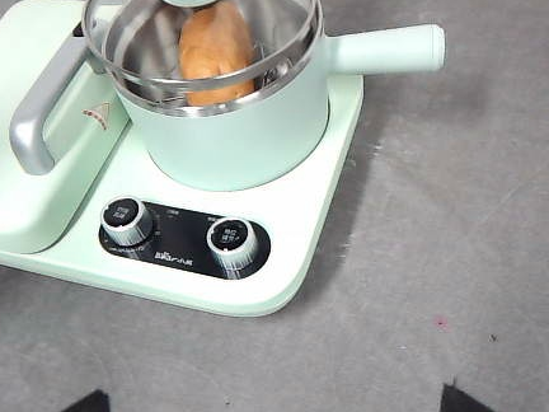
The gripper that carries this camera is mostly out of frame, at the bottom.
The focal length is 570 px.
Input: What's the distance from my viewpoint to the potato at 215,46?
Output: Around 15.3 in
Input: Please estimate how far the steamer at 233,134 lies ahead of the gripper tips along its pointing axis.
Output: Around 11.4 in
Input: Left/right offset of the potato at 215,46 with respect to the end effector?
Output: 1.6 in to the left
Input: Up-down offset from the TCP line to the potato at 215,46, per the wrist camera?
Output: 2.9 in up
Input: how far sideways is the steamer at 233,134 from the tool tip
Output: 1.1 in to the left
Input: vertical offset of the steamer at 233,134 from the tool axis in the gripper frame?
Output: 0.7 in up
